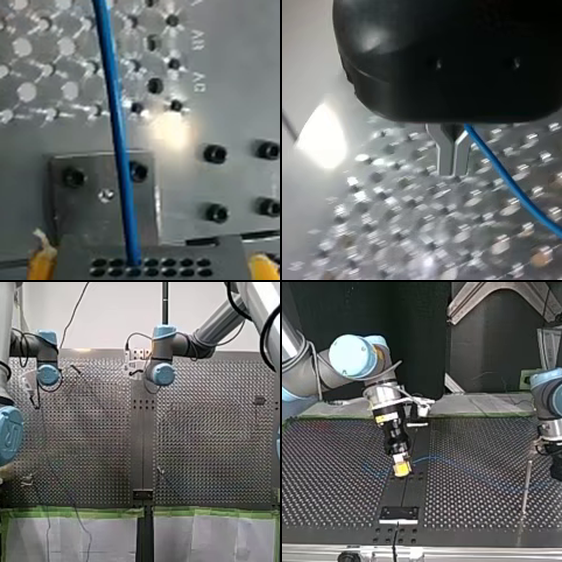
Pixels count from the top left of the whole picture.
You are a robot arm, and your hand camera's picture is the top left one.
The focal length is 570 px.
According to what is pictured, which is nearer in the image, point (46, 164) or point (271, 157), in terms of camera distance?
point (46, 164)

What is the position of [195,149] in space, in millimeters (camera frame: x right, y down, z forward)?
(28, 5, 285)

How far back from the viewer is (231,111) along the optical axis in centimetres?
28.9

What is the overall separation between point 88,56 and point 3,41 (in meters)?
0.04

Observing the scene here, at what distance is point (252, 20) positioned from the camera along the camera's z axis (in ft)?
0.95

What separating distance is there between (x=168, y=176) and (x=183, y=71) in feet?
0.17

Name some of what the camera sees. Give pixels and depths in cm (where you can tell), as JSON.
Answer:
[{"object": "bolted grey plate", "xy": [105, 195], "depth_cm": 27.2}, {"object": "blue cable", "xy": [115, 103]}]

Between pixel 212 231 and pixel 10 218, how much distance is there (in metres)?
0.10

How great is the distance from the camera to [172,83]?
280 mm

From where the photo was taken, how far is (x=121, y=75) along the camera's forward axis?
0.27 m

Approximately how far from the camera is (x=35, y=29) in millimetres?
263

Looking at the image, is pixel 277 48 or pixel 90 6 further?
pixel 277 48

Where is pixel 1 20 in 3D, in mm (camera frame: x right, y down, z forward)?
(-61, -53, 260)

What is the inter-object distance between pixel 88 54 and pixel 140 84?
2.8cm

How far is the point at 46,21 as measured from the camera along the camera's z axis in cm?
26.4

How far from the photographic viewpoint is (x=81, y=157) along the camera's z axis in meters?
0.27

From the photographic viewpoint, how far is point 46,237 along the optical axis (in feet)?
0.87
